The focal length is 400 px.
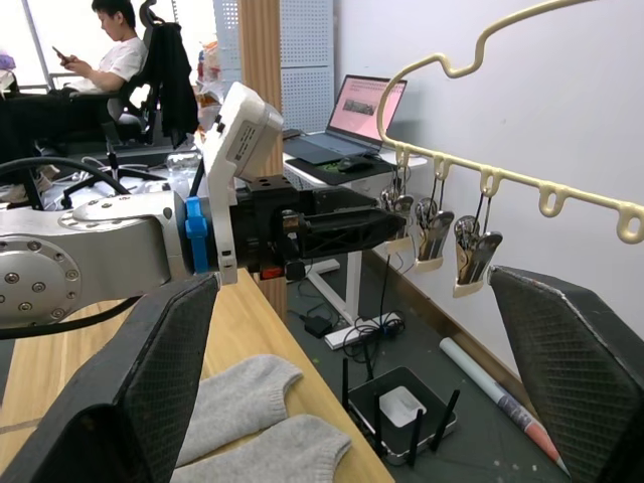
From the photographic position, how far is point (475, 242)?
20.0 cm

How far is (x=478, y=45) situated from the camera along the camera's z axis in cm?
17.9

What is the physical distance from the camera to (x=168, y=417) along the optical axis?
72mm

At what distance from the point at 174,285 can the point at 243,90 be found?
130 millimetres

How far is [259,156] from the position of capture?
8.03 inches

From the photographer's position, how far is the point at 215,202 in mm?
203

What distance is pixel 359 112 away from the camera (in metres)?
1.412

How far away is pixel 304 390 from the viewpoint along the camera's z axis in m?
0.370

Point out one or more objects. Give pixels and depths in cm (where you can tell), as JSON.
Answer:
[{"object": "black box", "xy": [403, 409], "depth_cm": 103.7}, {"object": "person", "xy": [126, 58]}]

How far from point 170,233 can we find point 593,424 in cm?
19.1

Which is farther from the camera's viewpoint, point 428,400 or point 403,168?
point 428,400

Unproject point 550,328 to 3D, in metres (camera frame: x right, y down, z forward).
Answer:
(0.047, 0.018, 0.079)

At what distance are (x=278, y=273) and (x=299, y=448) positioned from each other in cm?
16.6

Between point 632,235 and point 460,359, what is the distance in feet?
3.959

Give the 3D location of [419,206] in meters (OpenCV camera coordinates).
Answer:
(0.057, -0.018, 0.227)

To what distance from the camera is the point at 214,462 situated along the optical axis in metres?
0.304

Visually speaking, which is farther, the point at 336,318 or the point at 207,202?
the point at 336,318

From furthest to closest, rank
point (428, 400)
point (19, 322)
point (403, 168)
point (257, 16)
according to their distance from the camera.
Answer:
1. point (428, 400)
2. point (257, 16)
3. point (403, 168)
4. point (19, 322)
